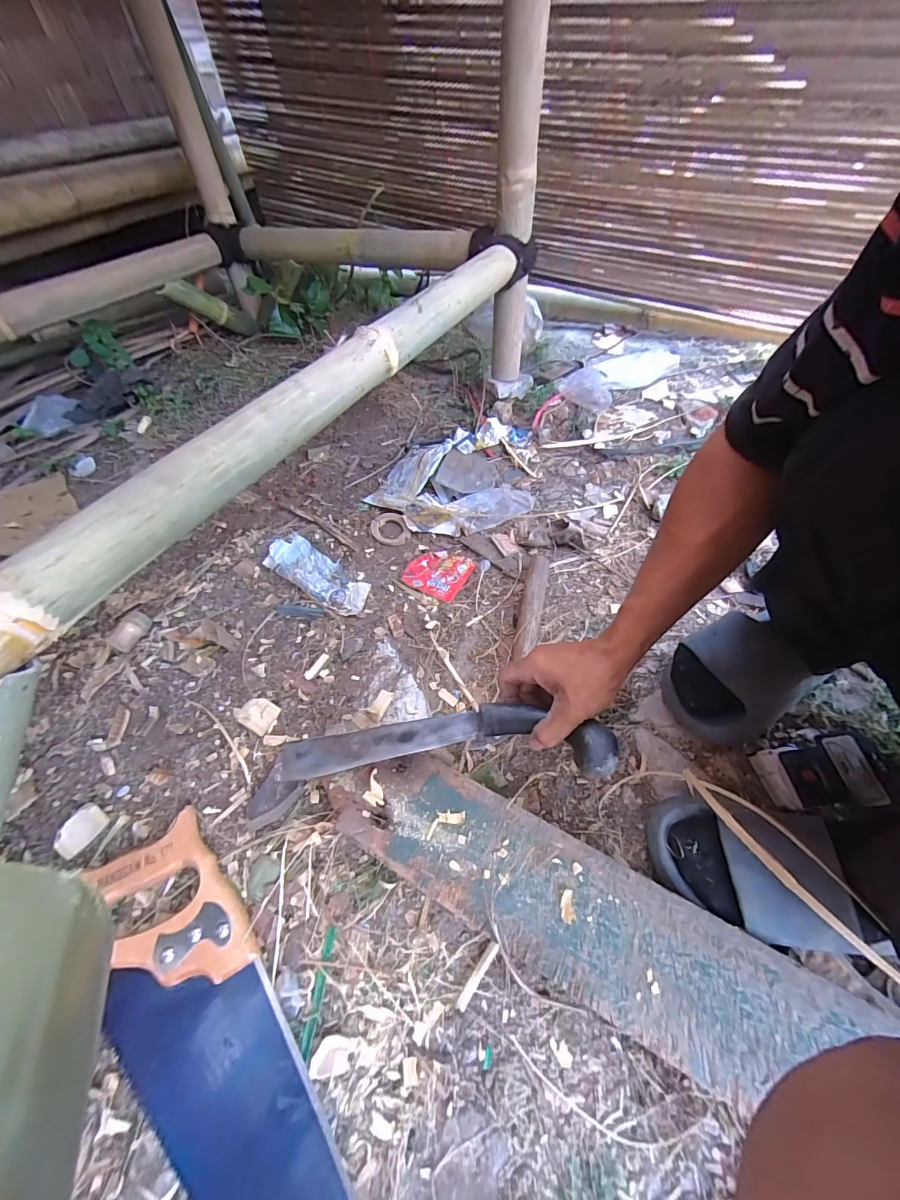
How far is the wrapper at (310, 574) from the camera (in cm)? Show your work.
Edge pixels: (271, 542), (363, 608)
Real size ≈ 18.8 cm
Apparent size = sqrt((363 - 271)^2 + (608 - 542)^2) = 113 px
Focal length ≈ 420 px
Depth = focal length * real size / apparent size = 420 * 18.8 / 113 = 69.9 cm
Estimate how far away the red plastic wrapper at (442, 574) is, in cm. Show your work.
Edge pixels: (411, 560), (464, 584)
Real size ≈ 10.0 cm
Apparent size = sqrt((464 - 411)^2 + (584 - 560)^2) = 58 px
Depth = focal length * real size / apparent size = 420 * 10.0 / 58 = 72.4 cm
